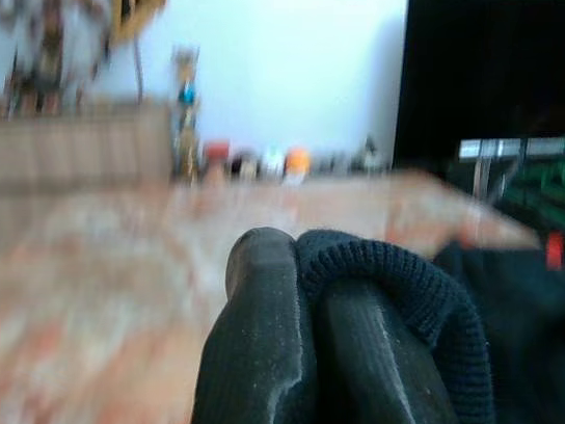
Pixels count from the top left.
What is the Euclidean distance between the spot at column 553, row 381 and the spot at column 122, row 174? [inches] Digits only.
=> 38.7
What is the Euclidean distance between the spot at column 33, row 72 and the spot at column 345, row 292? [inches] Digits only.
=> 49.1
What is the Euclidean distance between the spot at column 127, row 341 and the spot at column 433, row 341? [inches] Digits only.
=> 15.6
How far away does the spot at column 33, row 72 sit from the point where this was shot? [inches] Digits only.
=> 41.9
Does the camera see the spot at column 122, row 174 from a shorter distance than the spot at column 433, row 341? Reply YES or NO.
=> NO
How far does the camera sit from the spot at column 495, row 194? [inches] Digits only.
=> 36.1
